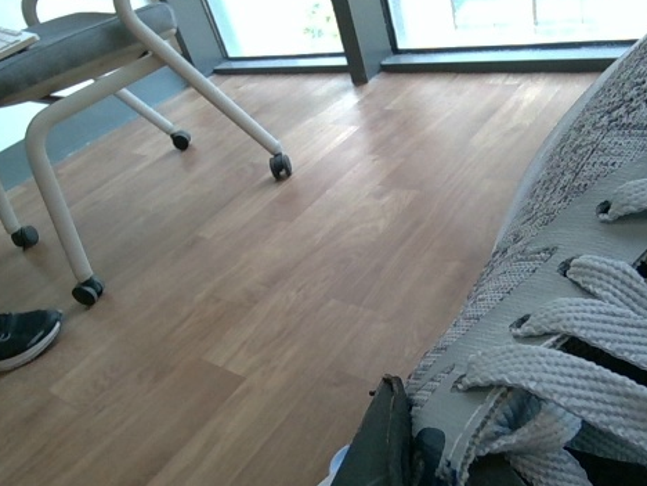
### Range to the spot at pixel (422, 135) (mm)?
Somewhere near 1349 millimeters.

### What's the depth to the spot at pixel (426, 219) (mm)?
1040 millimeters, roughly.

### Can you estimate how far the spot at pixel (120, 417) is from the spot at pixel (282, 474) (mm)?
They're about 315 millimeters apart.

